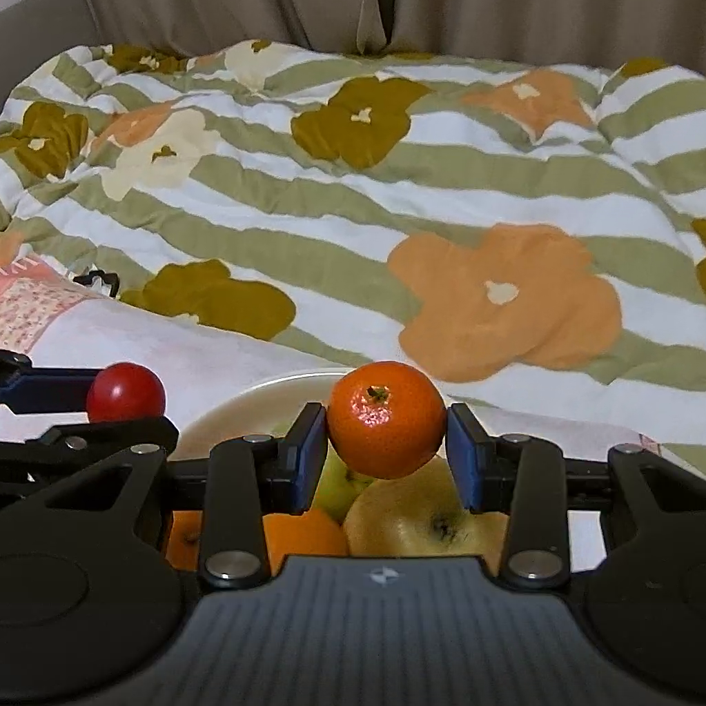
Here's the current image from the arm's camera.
Operator: Confirm or deny: the mandarin is wider than 2 in. Yes or no?
Robot: no
Operator: distance from camera to the mandarin? Tell me briefly.
Robot: Roughly 5.1 in from the viewpoint.
Operator: Which of these is closer to the viewer: the striped flowered quilt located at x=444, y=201 or the red fruit? Tell me briefly.
Robot: Looks like the red fruit.
